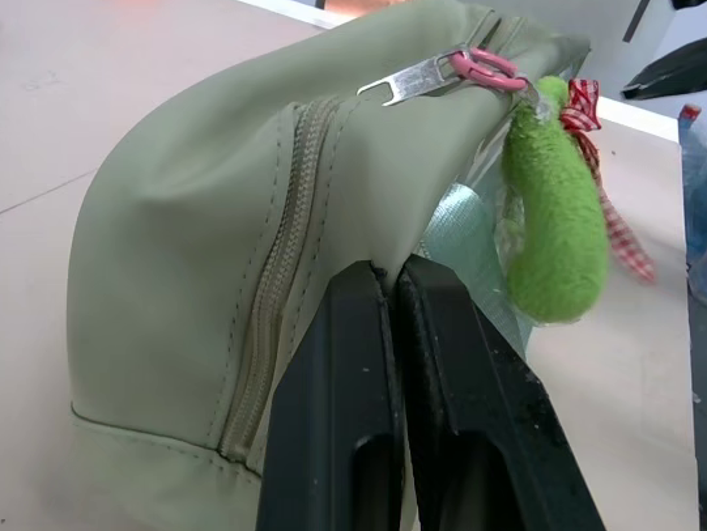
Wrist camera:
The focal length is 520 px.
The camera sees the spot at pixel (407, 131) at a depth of eleven centimetres.
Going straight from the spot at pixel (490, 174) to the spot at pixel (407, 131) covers five centimetres.
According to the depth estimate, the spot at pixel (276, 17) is seventy centimetres from the camera.
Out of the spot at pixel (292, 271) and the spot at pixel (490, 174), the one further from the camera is the spot at pixel (490, 174).
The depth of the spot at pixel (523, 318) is fifteen centimetres.
